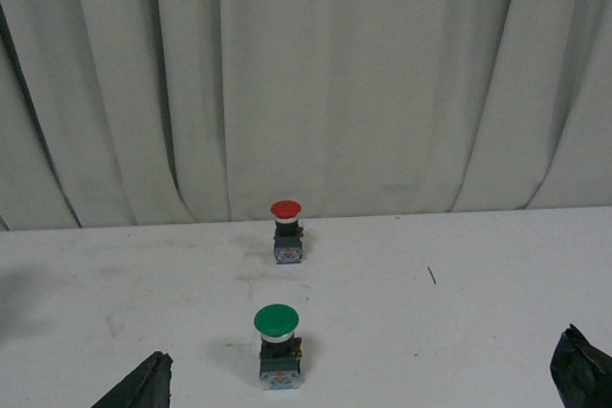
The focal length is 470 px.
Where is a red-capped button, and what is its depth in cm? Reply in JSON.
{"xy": [284, 209], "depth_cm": 58.2}
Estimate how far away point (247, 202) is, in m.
0.69
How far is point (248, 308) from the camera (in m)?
0.54
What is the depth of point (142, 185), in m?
0.66
